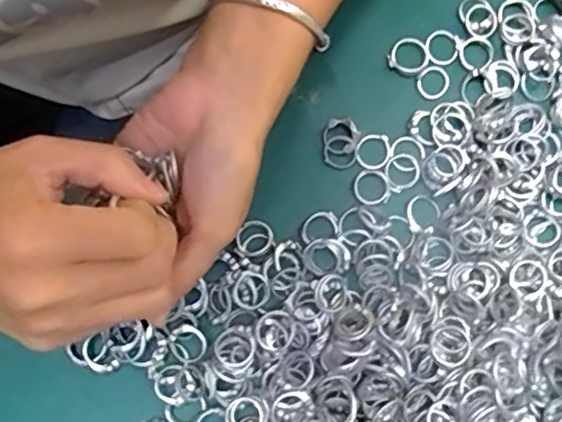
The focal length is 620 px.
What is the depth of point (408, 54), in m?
0.364
